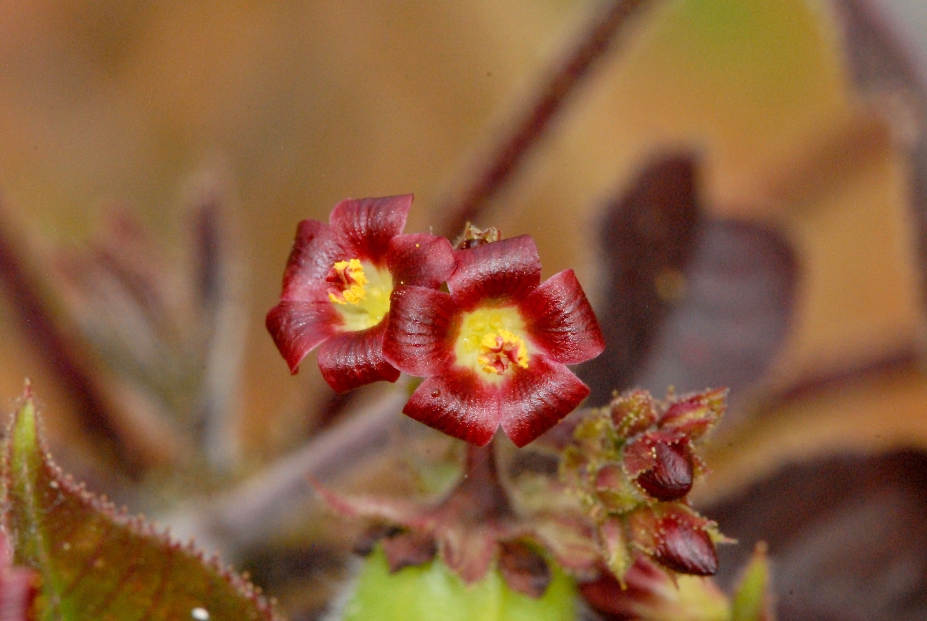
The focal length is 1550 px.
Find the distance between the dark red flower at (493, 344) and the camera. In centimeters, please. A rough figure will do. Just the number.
7
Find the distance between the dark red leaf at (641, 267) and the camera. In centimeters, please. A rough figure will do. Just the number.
11
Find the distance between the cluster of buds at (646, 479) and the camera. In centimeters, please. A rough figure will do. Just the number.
7
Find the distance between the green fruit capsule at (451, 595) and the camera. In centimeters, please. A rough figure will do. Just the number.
8
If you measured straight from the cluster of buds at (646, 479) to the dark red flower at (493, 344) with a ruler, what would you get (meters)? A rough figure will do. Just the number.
0.01
